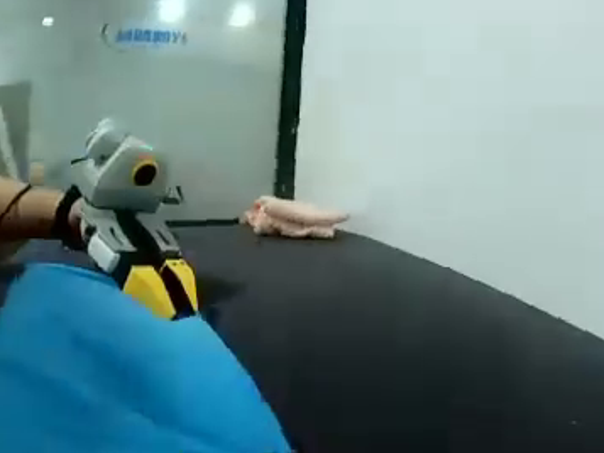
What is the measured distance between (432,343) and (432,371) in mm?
49

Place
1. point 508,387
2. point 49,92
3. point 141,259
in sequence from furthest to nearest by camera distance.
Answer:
point 49,92 → point 141,259 → point 508,387

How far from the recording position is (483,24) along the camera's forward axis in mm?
471

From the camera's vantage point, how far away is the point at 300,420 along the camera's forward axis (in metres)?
0.171

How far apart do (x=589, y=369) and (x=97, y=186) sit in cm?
48.2

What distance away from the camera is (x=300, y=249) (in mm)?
599

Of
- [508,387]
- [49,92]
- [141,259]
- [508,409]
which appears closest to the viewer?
[508,409]

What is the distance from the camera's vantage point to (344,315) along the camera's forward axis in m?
0.326

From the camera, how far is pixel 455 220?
1.838ft

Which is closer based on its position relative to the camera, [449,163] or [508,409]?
[508,409]

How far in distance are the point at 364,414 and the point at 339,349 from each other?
0.080 meters

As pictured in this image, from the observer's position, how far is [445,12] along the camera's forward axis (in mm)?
536

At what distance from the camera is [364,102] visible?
77.3 centimetres

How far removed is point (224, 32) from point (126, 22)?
0.288m

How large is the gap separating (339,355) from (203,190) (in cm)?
84.8

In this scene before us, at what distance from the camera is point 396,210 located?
694 mm

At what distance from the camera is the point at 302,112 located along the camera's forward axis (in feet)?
3.378

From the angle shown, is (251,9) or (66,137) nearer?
(66,137)

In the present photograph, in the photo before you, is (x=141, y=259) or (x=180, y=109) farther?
(x=180, y=109)

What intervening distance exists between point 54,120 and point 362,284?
0.893 metres

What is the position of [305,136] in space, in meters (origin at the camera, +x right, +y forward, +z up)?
(0.011, 1.015, 0.264)

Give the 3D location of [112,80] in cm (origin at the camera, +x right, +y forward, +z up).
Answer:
(-50.0, 82.2, 42.4)

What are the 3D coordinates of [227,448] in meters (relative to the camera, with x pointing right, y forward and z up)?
(-0.029, 0.118, -0.086)
